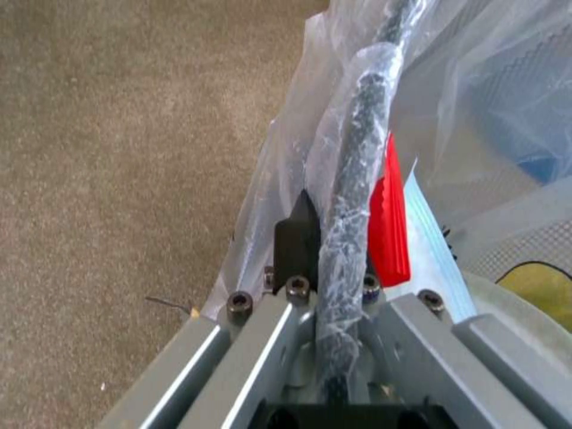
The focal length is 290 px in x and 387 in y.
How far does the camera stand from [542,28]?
0.152 m

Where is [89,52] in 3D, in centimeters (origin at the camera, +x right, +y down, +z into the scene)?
(-28.6, -18.0, 41.9)

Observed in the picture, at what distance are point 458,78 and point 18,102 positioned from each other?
488mm

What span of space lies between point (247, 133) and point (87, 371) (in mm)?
321

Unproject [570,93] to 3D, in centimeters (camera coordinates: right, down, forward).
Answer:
(16.5, -5.3, 16.5)

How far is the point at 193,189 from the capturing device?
0.415m

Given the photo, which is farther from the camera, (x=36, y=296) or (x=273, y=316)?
(x=36, y=296)

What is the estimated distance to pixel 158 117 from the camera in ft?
1.406

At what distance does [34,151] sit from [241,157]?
26.3 cm

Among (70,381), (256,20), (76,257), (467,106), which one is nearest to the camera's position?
(467,106)

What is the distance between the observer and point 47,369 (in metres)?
0.301

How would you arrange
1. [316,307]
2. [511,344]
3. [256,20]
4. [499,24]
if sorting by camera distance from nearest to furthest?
[511,344] → [316,307] → [499,24] → [256,20]

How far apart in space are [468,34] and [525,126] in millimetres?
66

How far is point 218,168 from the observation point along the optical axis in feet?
1.442

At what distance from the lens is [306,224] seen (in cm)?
12.2

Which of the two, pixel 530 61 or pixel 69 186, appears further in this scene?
pixel 69 186

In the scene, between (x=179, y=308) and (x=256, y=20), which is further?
(x=256, y=20)

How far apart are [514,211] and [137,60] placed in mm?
493

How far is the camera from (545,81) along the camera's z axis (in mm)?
166

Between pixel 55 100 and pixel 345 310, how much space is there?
1.502 feet

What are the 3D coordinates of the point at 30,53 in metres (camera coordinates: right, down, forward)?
(-0.346, -0.166, 0.390)

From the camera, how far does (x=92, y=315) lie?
0.328m

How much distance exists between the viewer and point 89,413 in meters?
0.302
